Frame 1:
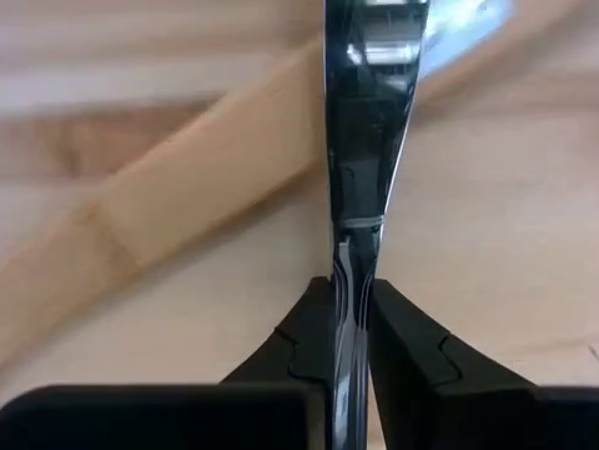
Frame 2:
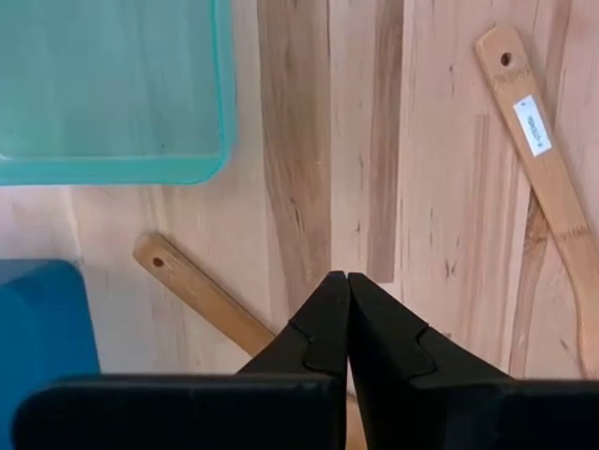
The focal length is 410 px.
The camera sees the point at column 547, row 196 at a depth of 25.9cm.
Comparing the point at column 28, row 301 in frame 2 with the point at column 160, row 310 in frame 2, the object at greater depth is the point at column 160, row 310 in frame 2.
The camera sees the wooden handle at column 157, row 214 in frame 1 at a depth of 9.5cm.
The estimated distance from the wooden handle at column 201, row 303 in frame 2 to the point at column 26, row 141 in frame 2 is 15.9cm.
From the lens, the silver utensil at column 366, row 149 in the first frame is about 8.8cm away.
